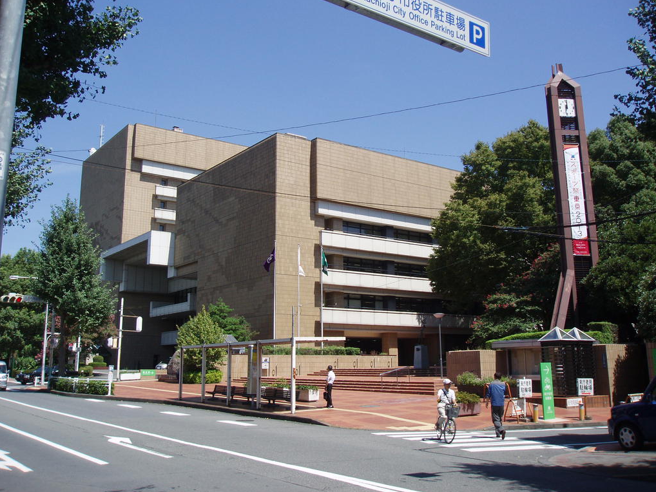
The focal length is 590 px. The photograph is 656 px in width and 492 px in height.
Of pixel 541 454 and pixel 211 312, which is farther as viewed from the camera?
pixel 211 312

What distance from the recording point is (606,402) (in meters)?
24.4

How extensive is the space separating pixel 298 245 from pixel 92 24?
116 feet

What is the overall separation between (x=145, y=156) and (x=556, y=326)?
52509 millimetres

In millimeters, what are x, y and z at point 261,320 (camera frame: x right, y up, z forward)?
(-5343, -5962, 47044)

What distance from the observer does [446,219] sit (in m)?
43.8

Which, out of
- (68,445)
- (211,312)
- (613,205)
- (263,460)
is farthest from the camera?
(211,312)

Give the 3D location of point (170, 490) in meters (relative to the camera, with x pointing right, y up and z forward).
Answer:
(-2.33, -3.62, 8.69)

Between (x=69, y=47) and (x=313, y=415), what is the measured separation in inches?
568

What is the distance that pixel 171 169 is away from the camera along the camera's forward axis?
6982 cm

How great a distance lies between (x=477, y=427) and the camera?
18032mm

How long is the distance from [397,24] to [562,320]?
2498 centimetres

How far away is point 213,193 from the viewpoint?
56288 mm

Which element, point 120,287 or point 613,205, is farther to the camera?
point 120,287

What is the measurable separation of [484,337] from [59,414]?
2404cm

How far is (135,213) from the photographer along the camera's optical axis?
67.2 m

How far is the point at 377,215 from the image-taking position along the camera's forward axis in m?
52.6

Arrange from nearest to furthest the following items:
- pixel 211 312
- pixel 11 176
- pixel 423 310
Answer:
pixel 11 176 → pixel 211 312 → pixel 423 310

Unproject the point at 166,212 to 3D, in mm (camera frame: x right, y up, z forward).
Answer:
(-18937, 3893, 68891)

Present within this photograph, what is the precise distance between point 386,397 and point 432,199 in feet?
103

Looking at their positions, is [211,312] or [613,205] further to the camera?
[211,312]

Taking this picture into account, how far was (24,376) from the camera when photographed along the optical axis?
48883 millimetres

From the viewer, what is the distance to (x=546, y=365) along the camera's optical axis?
64.5 feet
